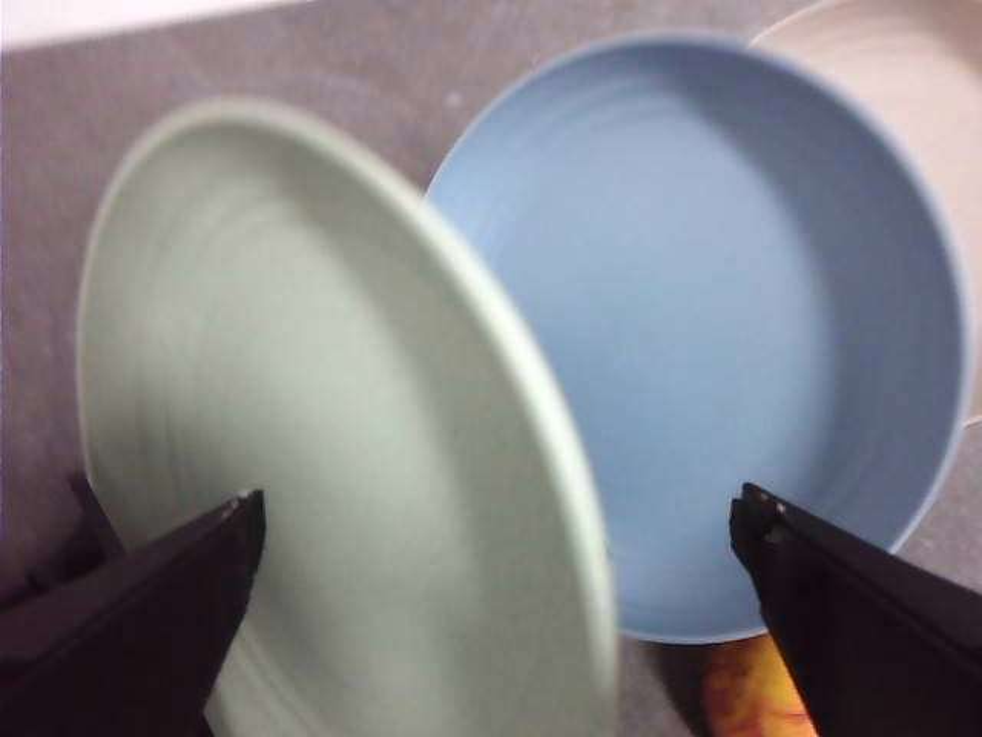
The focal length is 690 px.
Can you tell me how I should move the hand, sideways, vertically and forward or back, to get to the blue plate seen at (735,307)?
Answer:
7.8 cm right; 0.9 cm up; 11.1 cm forward
Gripper needs to go left or right to reach the green plate seen at (324,415)?
Answer:
left
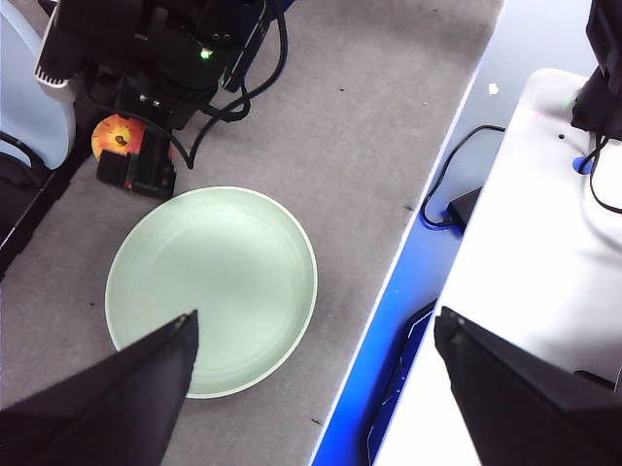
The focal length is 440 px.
Can you tell me how I should move the hand, sideways, vertically and forward or back, to get to the apple seen at (117,135)?
Answer:
19.5 cm left; 1.0 cm up; 32.3 cm forward
